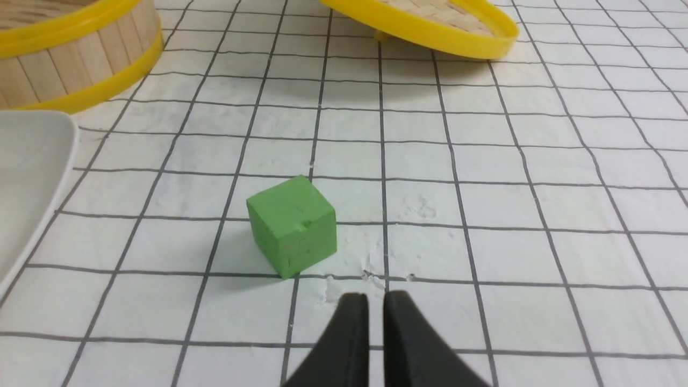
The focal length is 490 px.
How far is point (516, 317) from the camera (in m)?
0.246
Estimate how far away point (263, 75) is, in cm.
41.4
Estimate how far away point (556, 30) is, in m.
0.488
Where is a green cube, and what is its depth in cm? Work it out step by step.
Position in the image: (292, 218)
Edge pixels: (274, 187), (315, 263)
Size in pixels = sqrt((315 - 274)^2 + (263 - 187)^2) = 86 px
Actual size: about 4.6 cm
Depth = focal length * actual size / size in pixels = 490 * 4.6 / 86 = 26.2 cm
